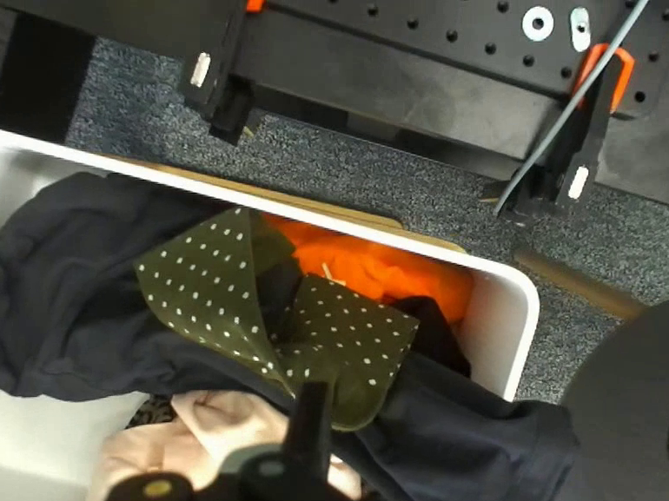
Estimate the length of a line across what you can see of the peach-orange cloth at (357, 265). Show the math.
Actual span ≈ 14.0 cm
Endpoints: (295, 246), (469, 299)
Span in the image = √((469 − 295)² + (299 − 246)²) = 182 px
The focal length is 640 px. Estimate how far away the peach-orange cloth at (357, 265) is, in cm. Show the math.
Distance = focal length × actual span ÷ span in the image = 640 × 14.0 ÷ 182 = 49.2 cm
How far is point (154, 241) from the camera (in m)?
0.437
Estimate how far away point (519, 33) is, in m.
0.395
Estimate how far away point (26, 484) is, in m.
0.527
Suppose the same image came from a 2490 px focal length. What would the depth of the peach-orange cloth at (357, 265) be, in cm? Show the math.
Distance = focal length × actual span ÷ span in the image = 2490 × 14.0 ÷ 182 = 191.5 cm
